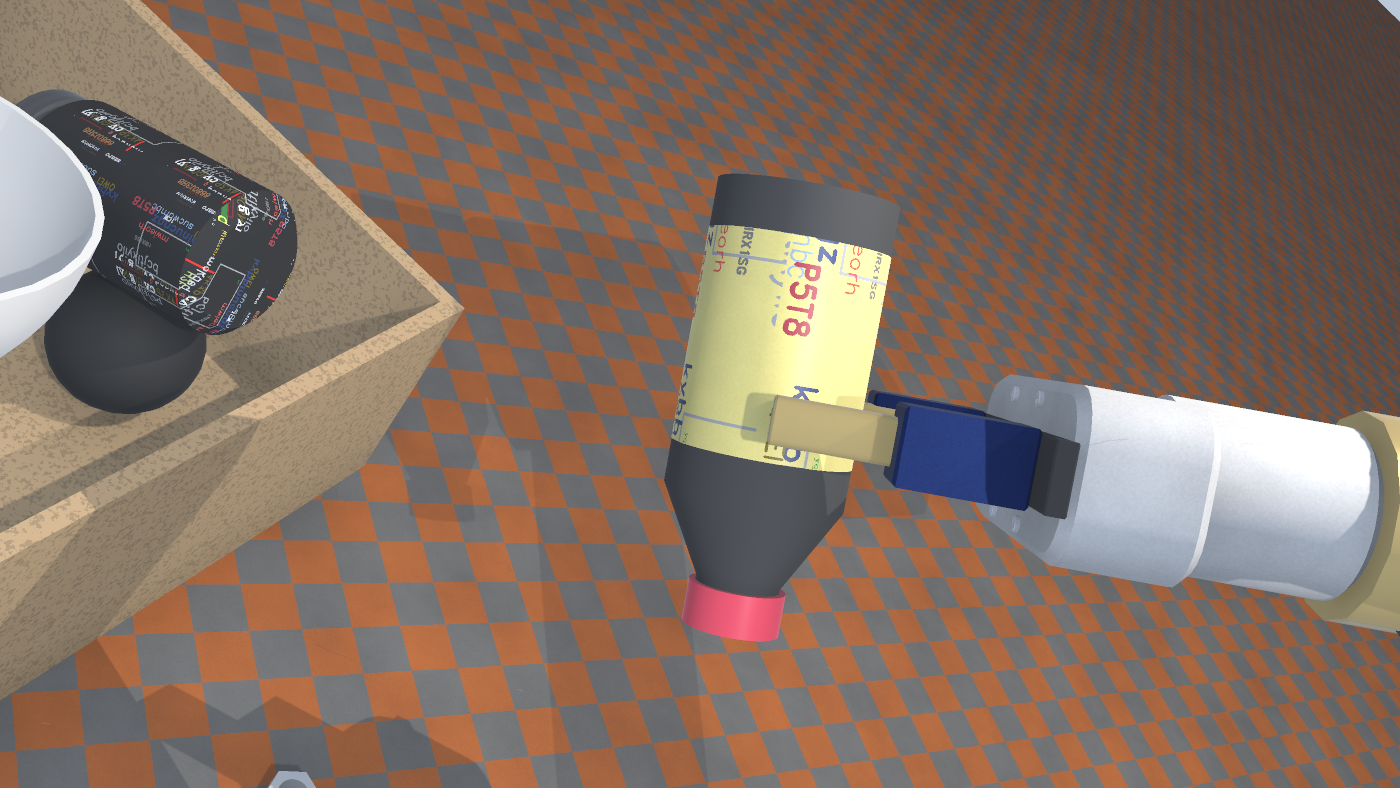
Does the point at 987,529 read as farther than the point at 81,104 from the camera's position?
Yes

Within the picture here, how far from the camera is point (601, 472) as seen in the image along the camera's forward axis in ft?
2.487

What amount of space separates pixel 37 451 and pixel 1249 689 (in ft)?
2.799

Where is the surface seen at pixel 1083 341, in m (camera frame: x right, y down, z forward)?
(0.368, -0.050, 1.256)

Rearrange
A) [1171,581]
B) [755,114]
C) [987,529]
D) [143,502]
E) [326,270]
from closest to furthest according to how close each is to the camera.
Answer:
[1171,581] < [143,502] < [326,270] < [987,529] < [755,114]

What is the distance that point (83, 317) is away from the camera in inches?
21.84

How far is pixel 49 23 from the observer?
2.071 ft

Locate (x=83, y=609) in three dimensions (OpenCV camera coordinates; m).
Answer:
(-0.230, 0.080, 0.489)

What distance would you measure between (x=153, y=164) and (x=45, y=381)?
0.131 meters

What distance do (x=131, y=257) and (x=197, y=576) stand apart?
14.3 cm

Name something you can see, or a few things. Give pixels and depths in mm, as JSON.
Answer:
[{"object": "jar", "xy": [175, 217], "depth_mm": 512}, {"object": "ball", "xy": [120, 349], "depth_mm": 556}]

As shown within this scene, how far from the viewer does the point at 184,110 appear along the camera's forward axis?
0.613 metres

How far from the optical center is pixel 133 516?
45.8cm

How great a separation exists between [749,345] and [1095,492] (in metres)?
0.102

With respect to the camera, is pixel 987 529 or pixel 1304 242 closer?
pixel 987 529

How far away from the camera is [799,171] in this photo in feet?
3.800

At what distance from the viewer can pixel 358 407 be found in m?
0.578

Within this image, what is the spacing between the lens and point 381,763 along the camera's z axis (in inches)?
22.07
